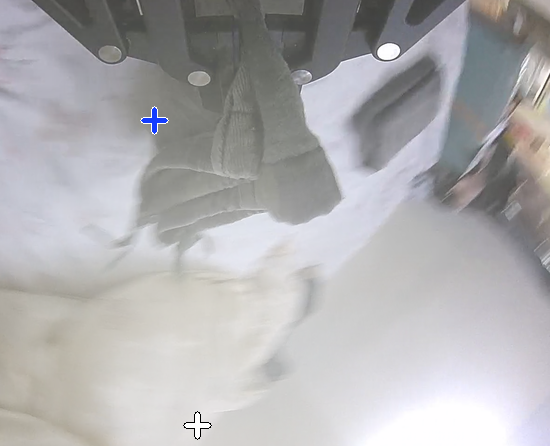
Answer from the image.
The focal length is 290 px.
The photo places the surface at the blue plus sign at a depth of 27.7 cm.
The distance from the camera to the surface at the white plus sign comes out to 41.0 cm.
